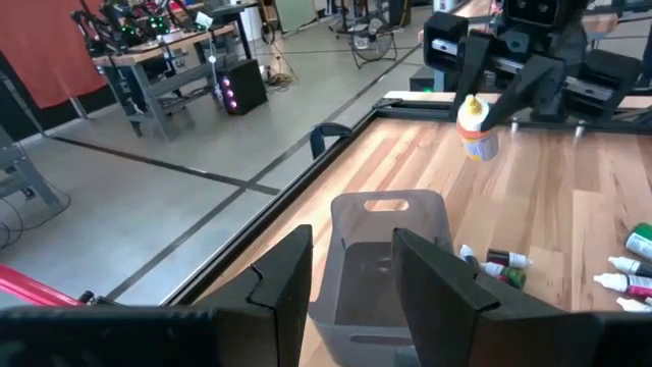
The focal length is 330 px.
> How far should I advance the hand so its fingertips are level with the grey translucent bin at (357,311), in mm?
Roughly 209 mm.
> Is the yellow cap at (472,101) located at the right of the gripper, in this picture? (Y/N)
Y
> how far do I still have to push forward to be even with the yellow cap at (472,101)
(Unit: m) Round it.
Roughly 0.20 m ahead of the tips.
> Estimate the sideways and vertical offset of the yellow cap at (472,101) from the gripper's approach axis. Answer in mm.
It's 116 mm to the right and 27 mm up.
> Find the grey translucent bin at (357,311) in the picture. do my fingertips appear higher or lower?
The fingertips are higher in the picture.
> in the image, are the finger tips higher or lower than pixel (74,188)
The finger tips are lower in the image.
